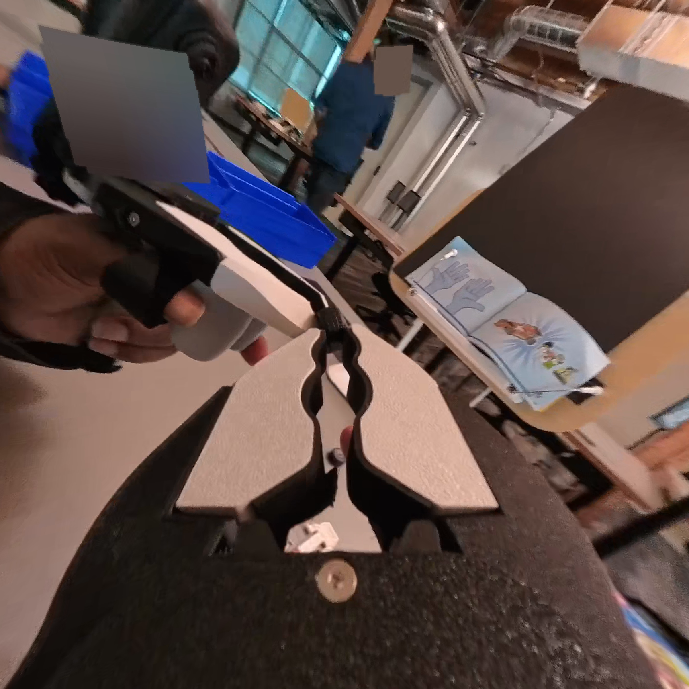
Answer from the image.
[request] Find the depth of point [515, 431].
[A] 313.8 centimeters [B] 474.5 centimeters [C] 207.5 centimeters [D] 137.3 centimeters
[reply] A
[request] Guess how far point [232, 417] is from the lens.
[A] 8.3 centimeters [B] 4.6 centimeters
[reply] A
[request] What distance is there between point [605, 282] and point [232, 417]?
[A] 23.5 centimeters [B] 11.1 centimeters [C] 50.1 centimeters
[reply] C
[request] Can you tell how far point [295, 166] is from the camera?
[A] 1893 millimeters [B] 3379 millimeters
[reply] B
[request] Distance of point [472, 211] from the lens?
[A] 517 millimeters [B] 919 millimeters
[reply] A
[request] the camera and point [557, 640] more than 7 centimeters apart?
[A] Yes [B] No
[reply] B
